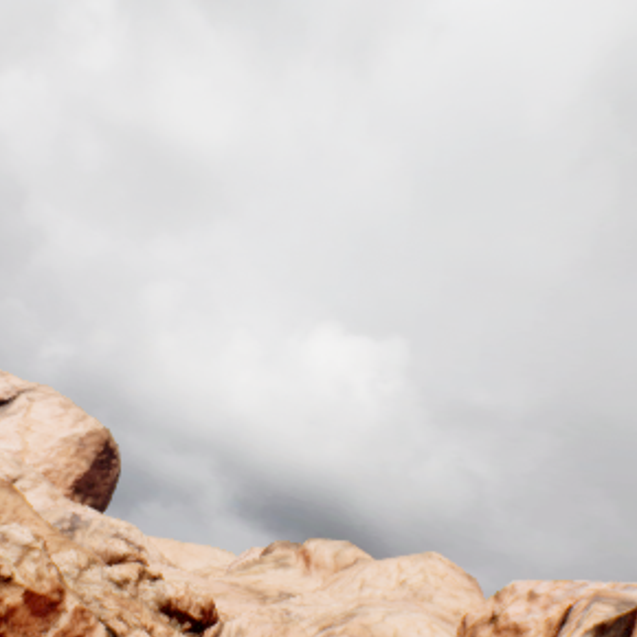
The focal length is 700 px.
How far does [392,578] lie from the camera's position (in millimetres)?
35483

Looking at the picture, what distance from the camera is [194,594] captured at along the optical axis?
34209 mm

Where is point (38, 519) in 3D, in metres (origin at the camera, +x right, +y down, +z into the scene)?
(-16.06, 11.56, 38.60)

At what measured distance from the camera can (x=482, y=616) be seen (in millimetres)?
22957

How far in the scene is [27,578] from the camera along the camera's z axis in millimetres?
26370

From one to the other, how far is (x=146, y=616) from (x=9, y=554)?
27.5ft

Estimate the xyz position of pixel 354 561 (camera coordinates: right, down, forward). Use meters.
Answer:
(2.45, 17.83, 50.81)

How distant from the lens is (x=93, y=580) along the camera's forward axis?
3277 centimetres

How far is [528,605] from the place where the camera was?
21.5m

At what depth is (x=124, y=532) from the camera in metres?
74.4

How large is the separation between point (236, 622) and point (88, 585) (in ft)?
23.8

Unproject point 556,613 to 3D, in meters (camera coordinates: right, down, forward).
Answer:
(6.43, 8.14, 19.40)

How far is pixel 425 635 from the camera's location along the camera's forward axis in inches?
1031

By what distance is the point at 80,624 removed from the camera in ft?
91.3
